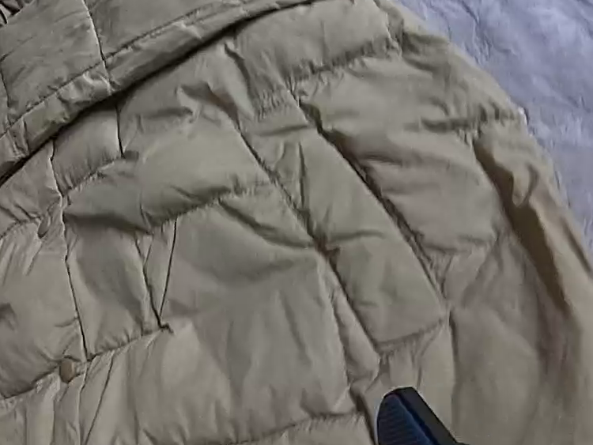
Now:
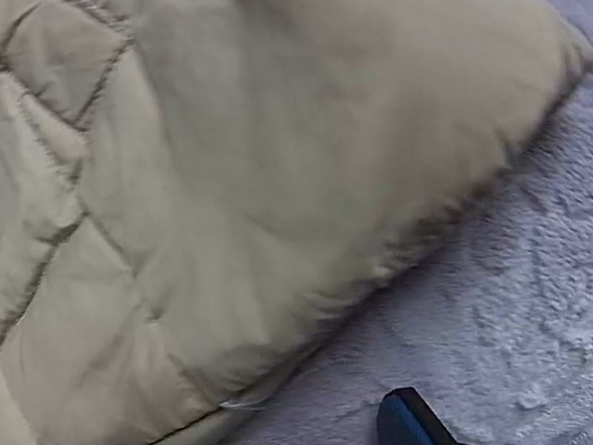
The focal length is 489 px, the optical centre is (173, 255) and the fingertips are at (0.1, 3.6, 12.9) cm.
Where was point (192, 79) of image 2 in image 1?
[492, 385]
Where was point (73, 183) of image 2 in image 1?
[358, 386]
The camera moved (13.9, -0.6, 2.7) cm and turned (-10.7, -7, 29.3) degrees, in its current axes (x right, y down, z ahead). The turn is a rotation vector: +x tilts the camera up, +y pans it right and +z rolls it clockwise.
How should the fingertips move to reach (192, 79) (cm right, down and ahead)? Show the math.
In image 1: (492, 385)
Lens distortion: too large to triangulate
Estimated depth: about 11.4 cm
Right of the camera: about 0.5 cm
Down from the camera: about -4.3 cm
Offset = (right, down, depth) - fingertips = (0.5, -4.3, 11.4) - (0.1, 3.6, 12.9) = (0.4, -7.9, -1.5) cm
Between the fingers? no
